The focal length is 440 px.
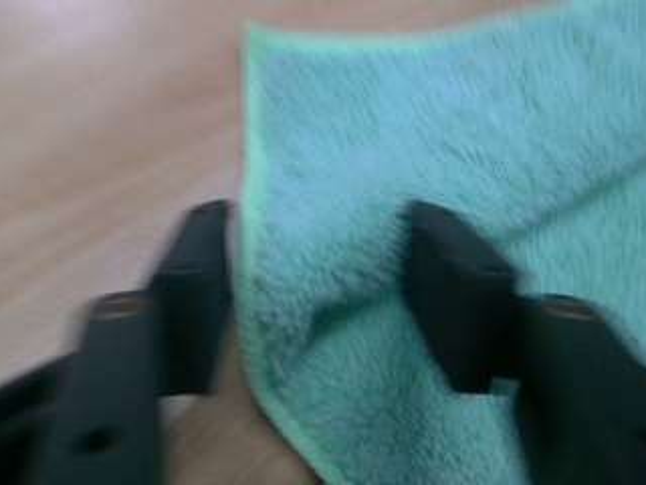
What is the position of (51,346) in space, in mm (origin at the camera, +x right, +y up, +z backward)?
(-67, -25, -102)

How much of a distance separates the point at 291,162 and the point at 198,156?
0.03 m

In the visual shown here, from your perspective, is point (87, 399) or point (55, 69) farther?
point (55, 69)

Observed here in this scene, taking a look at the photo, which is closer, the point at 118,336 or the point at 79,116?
the point at 118,336

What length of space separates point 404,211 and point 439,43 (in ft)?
0.23

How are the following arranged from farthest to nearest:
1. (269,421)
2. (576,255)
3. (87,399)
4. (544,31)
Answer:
(544,31) → (576,255) → (269,421) → (87,399)

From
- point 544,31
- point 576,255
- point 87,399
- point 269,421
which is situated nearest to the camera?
point 87,399

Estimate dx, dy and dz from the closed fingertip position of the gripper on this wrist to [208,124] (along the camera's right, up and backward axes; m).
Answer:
(-0.031, 0.031, -0.021)

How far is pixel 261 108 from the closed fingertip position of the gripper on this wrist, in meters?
0.04

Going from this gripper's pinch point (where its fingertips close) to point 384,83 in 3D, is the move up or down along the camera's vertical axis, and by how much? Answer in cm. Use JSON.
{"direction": "up", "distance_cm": 4.3}

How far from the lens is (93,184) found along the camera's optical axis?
0.12 meters

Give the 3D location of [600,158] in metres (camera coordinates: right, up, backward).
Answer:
(0.081, 0.025, -0.133)

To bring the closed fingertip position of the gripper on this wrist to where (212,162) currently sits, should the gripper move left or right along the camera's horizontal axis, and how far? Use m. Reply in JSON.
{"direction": "left", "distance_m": 0.029}

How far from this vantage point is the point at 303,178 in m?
0.11

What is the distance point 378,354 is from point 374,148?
56 mm

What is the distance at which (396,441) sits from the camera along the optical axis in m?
0.09

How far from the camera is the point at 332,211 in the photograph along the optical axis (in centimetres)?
10.7

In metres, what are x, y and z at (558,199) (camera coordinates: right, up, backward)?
(0.064, 0.012, -0.125)

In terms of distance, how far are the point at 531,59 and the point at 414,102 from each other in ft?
0.16

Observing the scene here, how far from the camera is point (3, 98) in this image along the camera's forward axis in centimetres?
12.2

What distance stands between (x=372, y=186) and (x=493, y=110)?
0.05 metres

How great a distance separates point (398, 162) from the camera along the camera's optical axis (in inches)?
4.78

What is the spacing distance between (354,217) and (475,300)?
1.54 inches

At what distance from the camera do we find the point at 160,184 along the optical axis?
0.12 meters

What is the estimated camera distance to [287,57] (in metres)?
0.13

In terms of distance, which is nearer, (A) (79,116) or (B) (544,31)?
(A) (79,116)

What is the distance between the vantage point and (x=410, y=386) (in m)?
0.10
